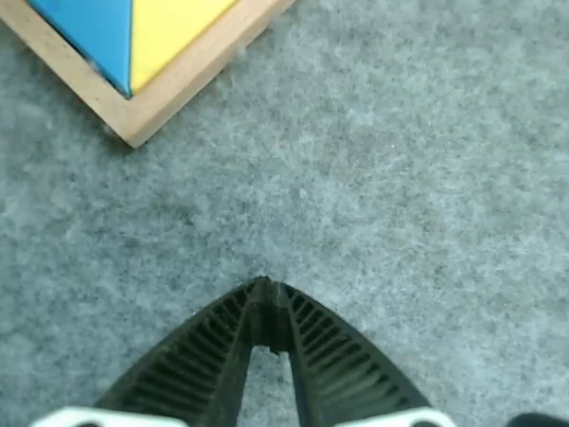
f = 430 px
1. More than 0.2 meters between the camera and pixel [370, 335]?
nope
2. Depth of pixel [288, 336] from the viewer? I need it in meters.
0.109
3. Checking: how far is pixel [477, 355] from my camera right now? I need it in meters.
0.134
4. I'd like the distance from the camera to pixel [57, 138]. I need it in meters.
0.141
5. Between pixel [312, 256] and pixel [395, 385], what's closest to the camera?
pixel [395, 385]
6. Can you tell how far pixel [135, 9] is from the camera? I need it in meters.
0.138
